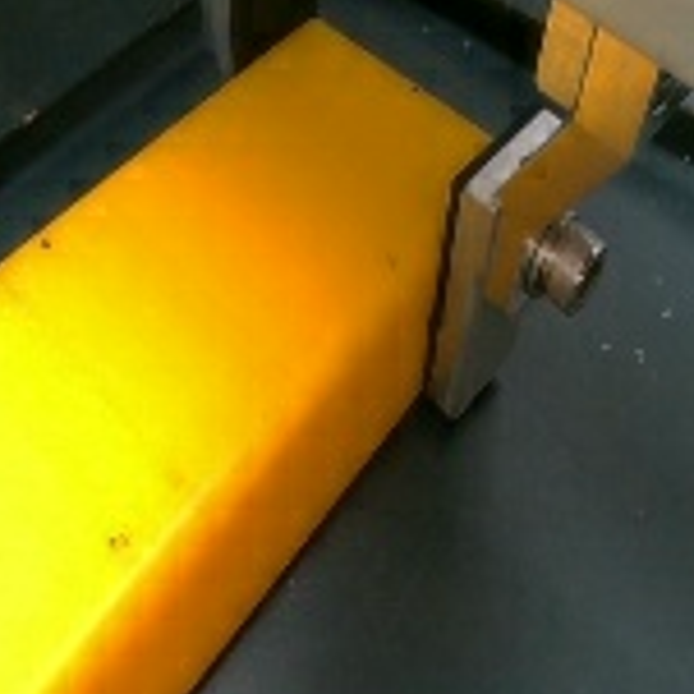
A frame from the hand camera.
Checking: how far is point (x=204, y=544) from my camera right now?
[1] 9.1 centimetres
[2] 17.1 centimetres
1
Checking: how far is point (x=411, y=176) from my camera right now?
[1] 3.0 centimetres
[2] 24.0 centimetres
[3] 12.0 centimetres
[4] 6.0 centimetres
3
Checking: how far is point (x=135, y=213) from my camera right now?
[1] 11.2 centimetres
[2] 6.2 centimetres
1
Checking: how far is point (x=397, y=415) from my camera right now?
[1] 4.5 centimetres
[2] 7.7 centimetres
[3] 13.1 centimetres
3
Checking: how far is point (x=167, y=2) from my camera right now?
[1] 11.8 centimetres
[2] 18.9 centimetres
2
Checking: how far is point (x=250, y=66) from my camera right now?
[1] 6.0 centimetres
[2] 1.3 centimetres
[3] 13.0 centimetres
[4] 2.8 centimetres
3
